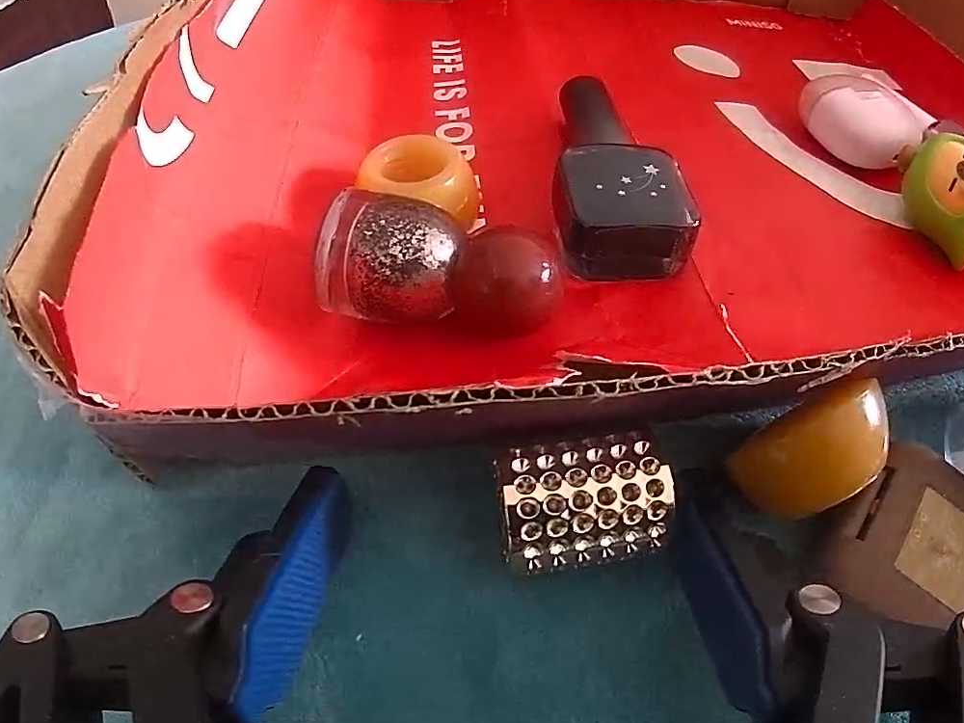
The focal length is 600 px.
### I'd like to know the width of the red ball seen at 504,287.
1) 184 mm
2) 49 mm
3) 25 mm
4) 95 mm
3

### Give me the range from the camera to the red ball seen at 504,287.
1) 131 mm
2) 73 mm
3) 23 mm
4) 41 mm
1

